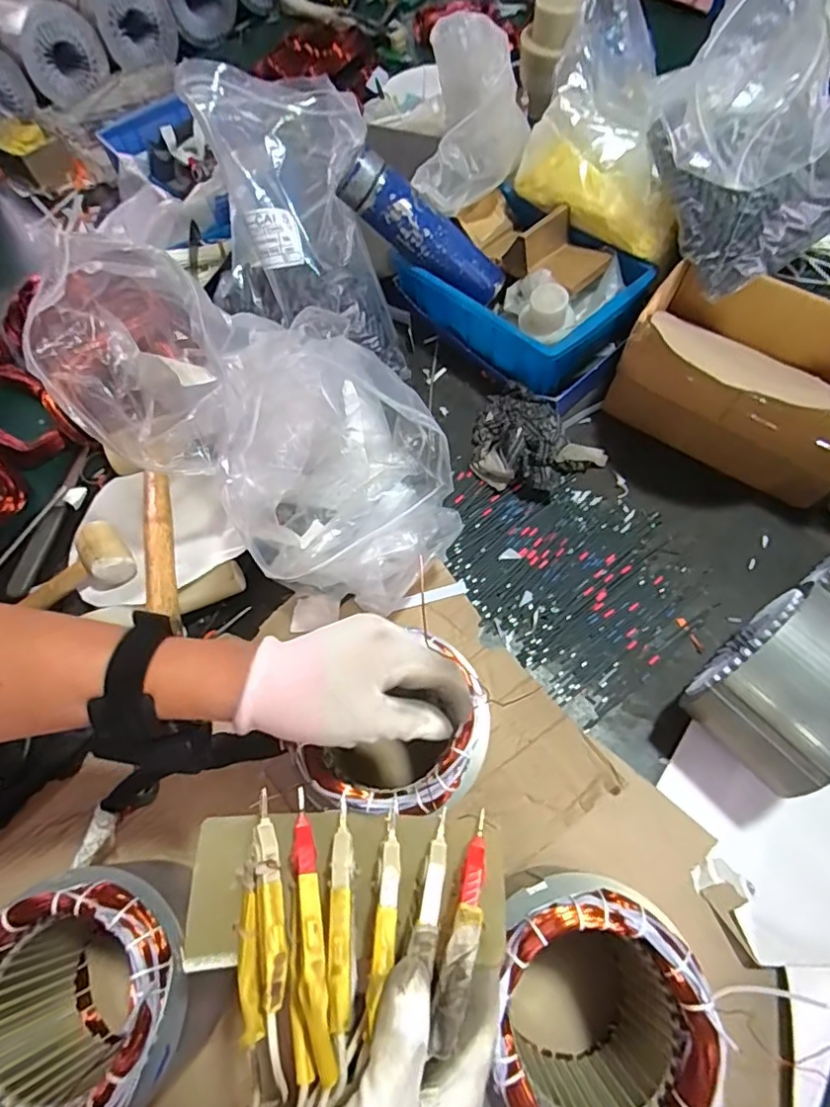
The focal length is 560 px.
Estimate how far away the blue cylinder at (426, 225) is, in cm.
70.0
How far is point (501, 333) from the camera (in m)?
0.677
